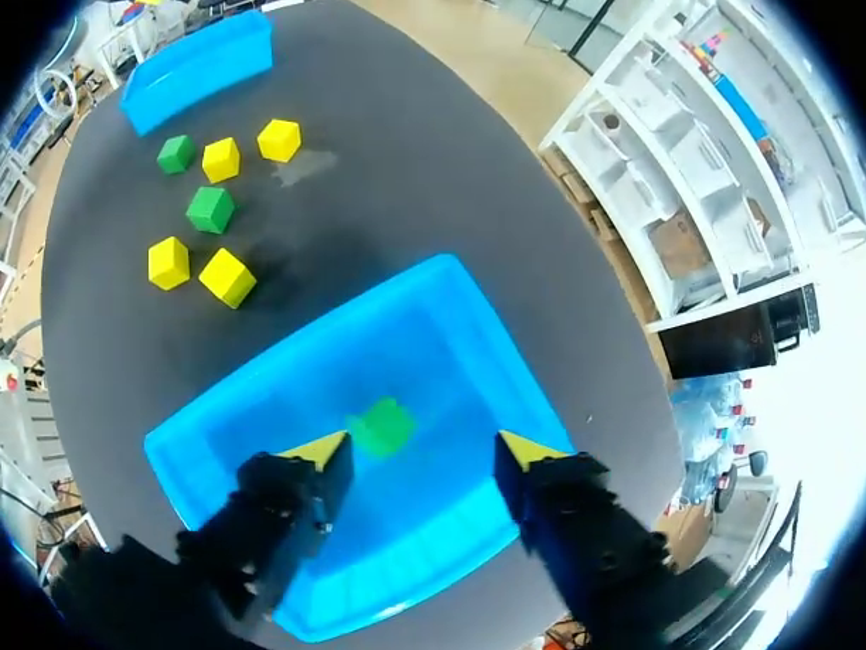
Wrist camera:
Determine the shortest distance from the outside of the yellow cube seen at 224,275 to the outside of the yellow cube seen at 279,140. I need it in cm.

10.9

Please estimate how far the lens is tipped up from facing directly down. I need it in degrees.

17

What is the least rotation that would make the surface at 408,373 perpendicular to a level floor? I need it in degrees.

88

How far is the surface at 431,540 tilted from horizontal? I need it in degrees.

83

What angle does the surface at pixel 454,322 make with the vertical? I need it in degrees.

4

